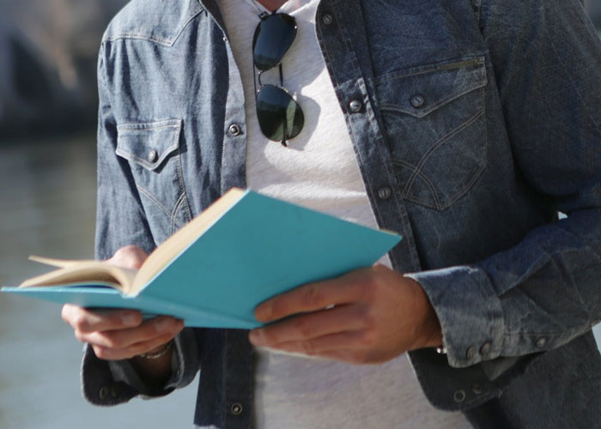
1. Length of the straight line joining the open book at pixel (221,264) and the sunglasses lens at pixel (272,39)?
Options: 14 centimetres | 29 centimetres | 130 centimetres | 61 centimetres
29 centimetres
2. What's the biggest dimension of the open book?
Options: 109 centimetres | 29 centimetres | 56 centimetres
29 centimetres
3. Tell me the distance between the camera and the jacket sleeve at pixel (112,238).
Options: 79 centimetres | 145 centimetres
145 centimetres
4. Now find how far the jacket cuff at pixel (129,381) is from the aviator sunglasses at pixel (275,96).
Options: 29 centimetres | 45 centimetres
29 centimetres
